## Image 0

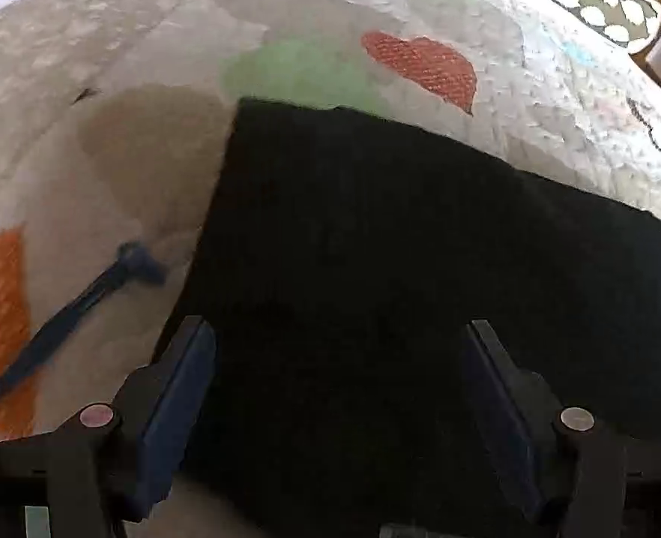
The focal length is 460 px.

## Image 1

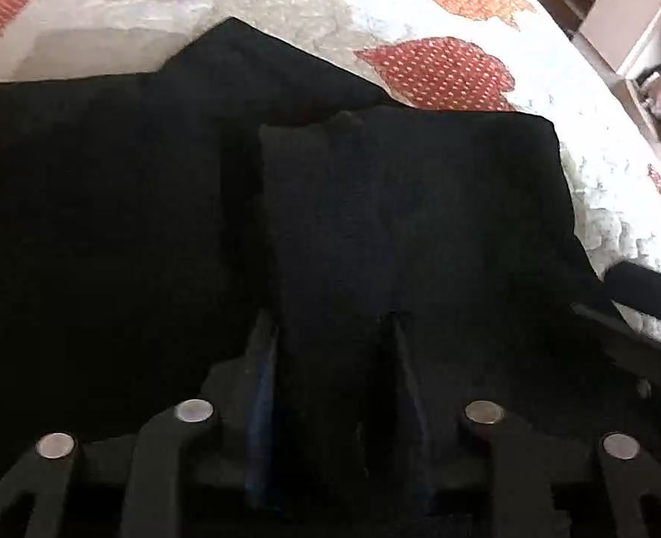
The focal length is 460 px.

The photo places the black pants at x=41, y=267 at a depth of 11.9 cm.
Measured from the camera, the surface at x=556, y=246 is 16.5 cm away.
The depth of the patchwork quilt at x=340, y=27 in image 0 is 29.2 cm.
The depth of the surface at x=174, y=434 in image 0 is 8.5 cm.
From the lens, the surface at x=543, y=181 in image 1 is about 17.2 cm away.
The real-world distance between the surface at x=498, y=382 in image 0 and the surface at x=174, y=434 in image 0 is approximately 6.7 cm.
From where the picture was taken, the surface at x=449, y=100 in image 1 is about 21.9 cm away.
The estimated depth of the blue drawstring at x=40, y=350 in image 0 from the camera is 12.1 cm.
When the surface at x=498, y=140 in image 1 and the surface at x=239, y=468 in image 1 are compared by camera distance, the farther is the surface at x=498, y=140 in image 1.
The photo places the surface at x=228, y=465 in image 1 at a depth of 7.0 cm.
